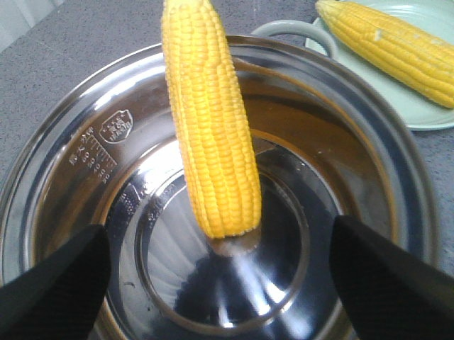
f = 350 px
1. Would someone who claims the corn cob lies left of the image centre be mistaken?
yes
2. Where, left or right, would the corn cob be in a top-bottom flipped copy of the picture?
right
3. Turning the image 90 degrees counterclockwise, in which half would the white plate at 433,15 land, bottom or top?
top
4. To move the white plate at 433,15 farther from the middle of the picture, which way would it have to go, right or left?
right
